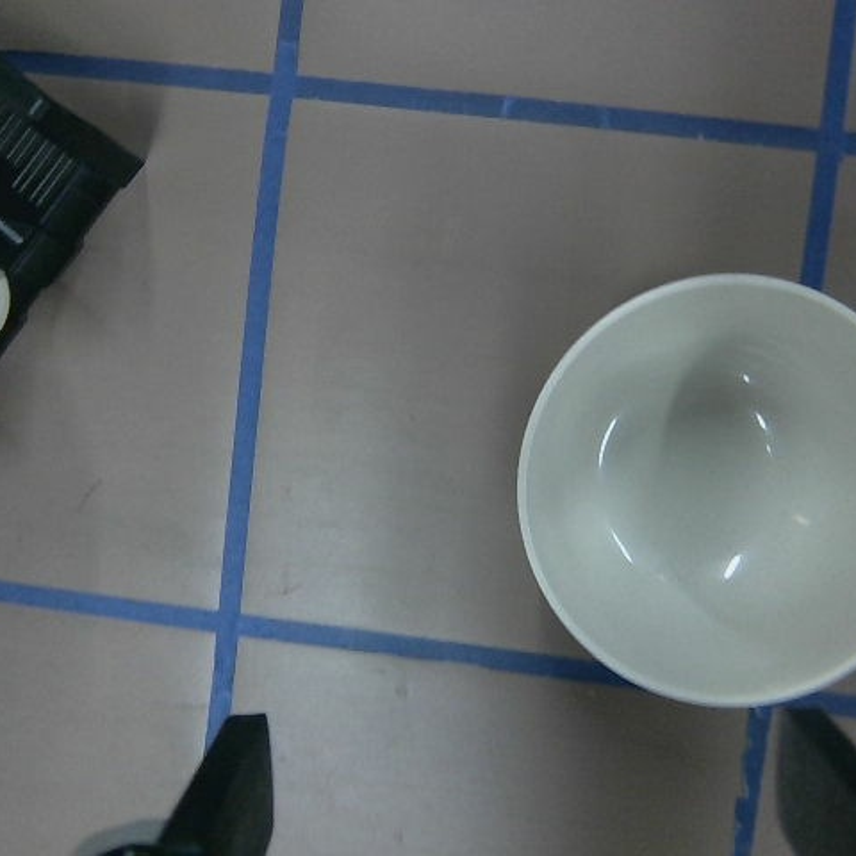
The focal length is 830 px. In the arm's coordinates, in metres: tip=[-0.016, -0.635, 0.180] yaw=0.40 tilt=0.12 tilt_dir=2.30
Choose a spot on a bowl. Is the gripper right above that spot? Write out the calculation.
Bowl: pixel (732, 477)
Going straight down, the gripper lands at: (504, 559)
Error right in the image: about 0.100 m
Error up in the image: about 0.035 m
Image right, in the arm's axes = (cos(yaw), sin(yaw)) = (cos(0.40), sin(0.40)) = (0.921, 0.389)
Image up, in the arm's axes = (-sin(yaw), cos(yaw)) = (-0.389, 0.921)
Move = error right * image right + error up * image up = 0.100 * (0.921, 0.389) + 0.035 * (-0.389, 0.921) = (0.078, 0.071) m
Target = tip + move = (-0.016, -0.635) + (0.078, 0.071) = (0.062, -0.564) m
Length of the move = sqrt(0.078^2 + 0.071^2) = 0.105 m
Lined up (within 0.02 m)? 0.105 >= 0.02, so no
